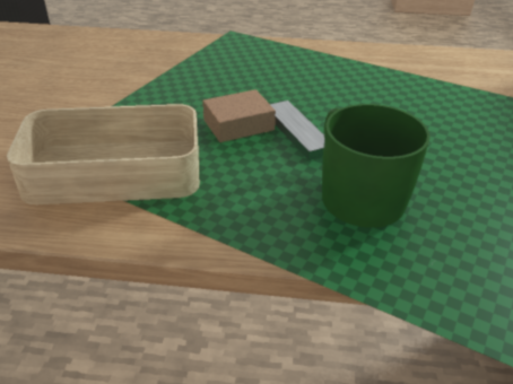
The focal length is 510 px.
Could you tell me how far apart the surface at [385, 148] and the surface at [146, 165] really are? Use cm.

around 25.0 cm

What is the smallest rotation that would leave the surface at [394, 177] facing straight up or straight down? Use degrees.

around 89°

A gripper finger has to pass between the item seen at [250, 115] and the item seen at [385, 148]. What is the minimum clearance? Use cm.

around 8.3 cm

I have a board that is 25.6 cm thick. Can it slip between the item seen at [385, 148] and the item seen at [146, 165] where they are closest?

no

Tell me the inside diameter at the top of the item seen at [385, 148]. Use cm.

around 9.1 cm

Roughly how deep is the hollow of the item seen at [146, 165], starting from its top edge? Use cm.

around 4.8 cm

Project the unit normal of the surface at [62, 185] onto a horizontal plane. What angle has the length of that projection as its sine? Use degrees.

around 90°

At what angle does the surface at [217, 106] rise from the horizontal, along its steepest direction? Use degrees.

around 1°

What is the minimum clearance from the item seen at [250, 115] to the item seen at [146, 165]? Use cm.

around 2.8 cm

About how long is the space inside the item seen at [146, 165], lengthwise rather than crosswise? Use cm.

around 18.3 cm

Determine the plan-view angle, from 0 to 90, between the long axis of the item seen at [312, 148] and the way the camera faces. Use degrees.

around 26°

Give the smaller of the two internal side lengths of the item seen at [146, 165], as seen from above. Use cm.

around 10.2 cm

